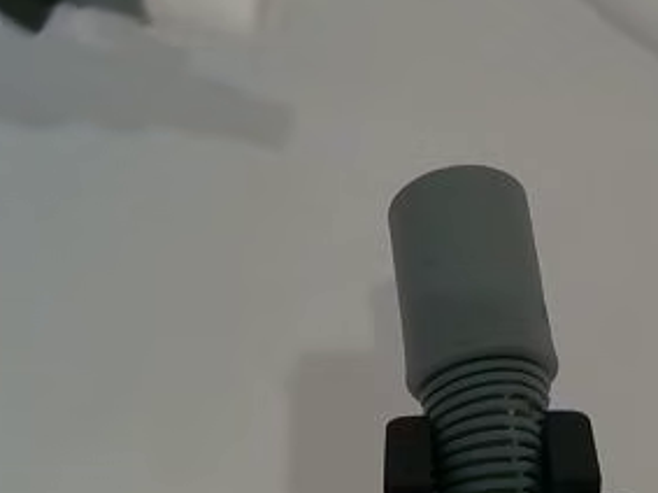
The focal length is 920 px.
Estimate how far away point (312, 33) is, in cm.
34.3
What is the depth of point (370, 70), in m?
0.337
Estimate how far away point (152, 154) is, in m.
0.300
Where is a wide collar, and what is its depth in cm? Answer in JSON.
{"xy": [473, 275], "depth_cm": 16.8}
